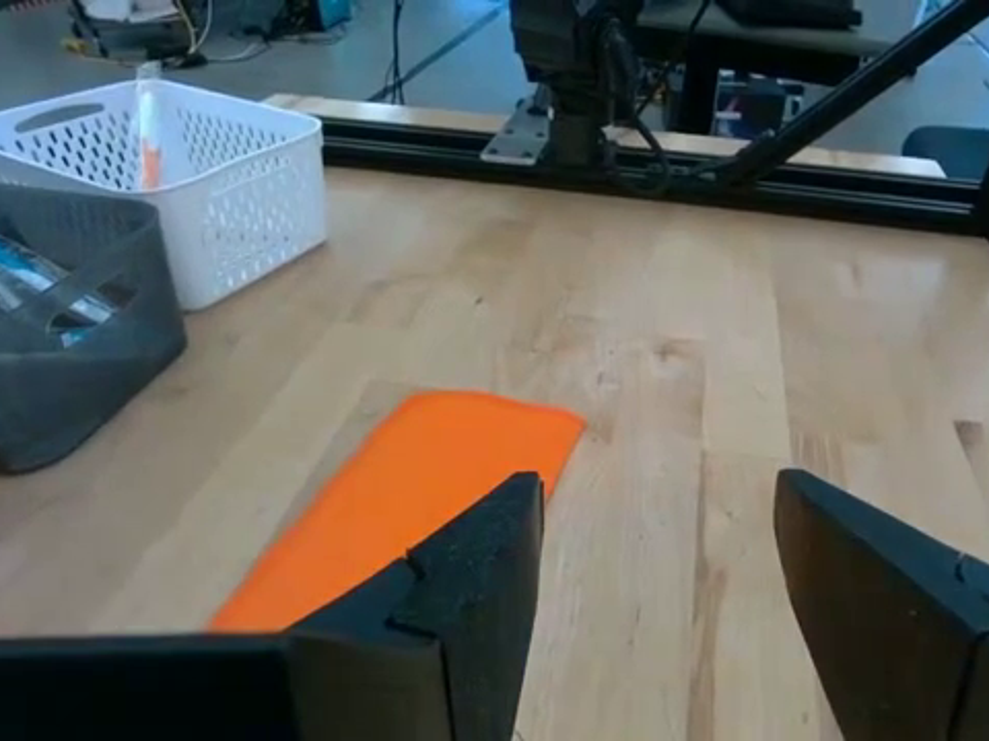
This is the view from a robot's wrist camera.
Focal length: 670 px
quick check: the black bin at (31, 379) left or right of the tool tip left
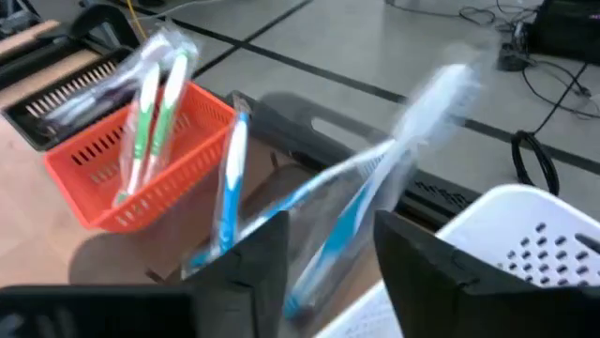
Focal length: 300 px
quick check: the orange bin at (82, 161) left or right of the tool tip left
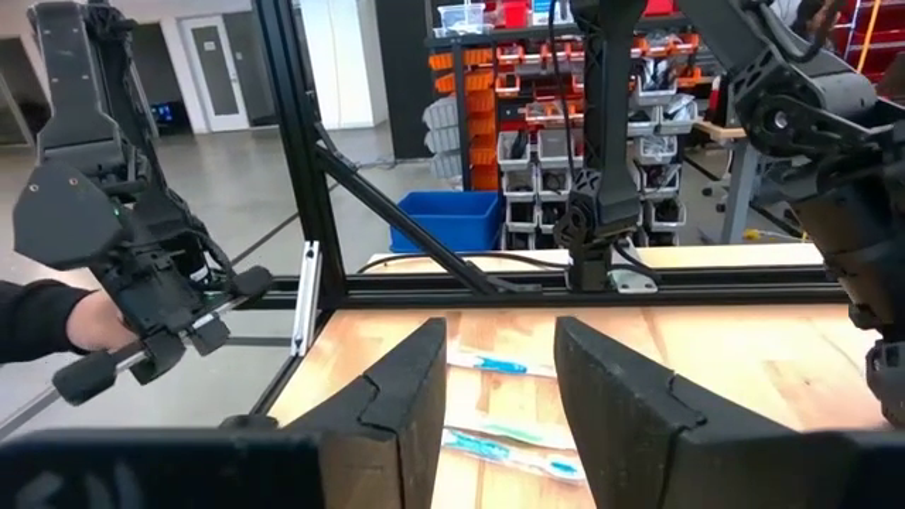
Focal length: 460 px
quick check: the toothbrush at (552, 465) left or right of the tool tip right
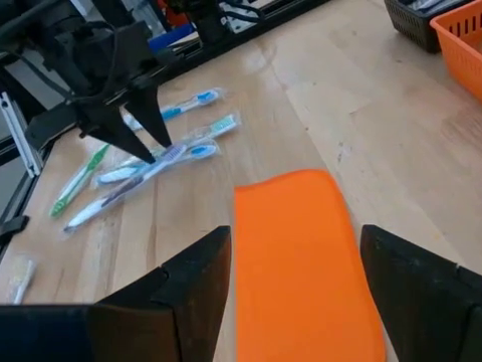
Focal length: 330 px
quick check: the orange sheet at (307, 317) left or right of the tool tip right
